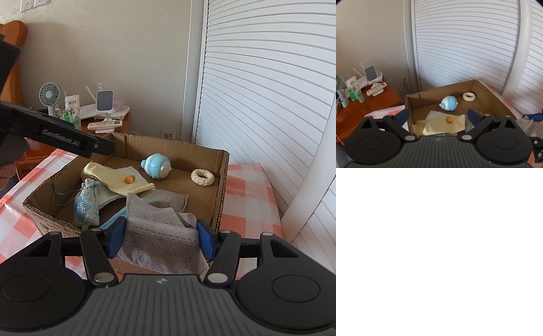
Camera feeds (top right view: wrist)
Compared to 100 mm, is the blue-white toy located at column 449, row 103 wider?
No
Need the closer of the yellow cloth located at column 439, row 125 and the phone stand located at column 370, row 75 to the camera. Answer in a sentence.
Measured from the camera, the closer of the yellow cloth located at column 439, row 125 and the phone stand located at column 370, row 75 is the yellow cloth.
Which one's nearer, the blue-white toy located at column 449, row 103 or the cream scrunchie located at column 469, row 96? Answer in a sentence.
Out of the blue-white toy located at column 449, row 103 and the cream scrunchie located at column 469, row 96, closest to the camera is the blue-white toy.
